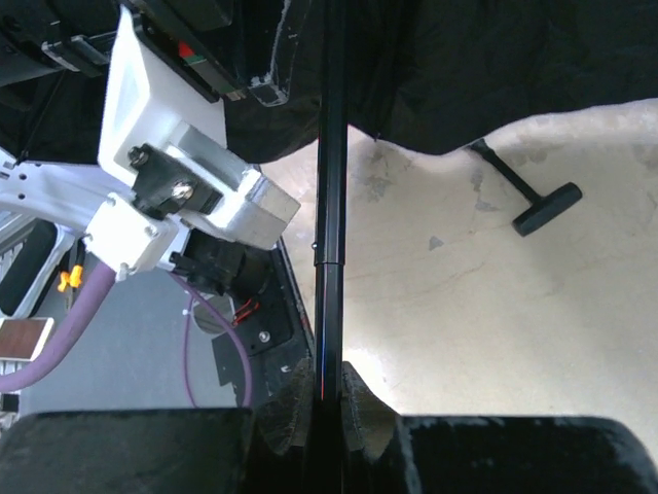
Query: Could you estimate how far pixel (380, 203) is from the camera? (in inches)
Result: 22.7
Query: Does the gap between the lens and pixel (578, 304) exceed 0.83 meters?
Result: no
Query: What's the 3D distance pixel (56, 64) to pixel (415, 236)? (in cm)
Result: 41.9
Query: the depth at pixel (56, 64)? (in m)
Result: 0.186
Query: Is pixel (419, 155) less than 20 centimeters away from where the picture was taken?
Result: no
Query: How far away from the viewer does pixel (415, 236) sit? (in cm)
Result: 53.7
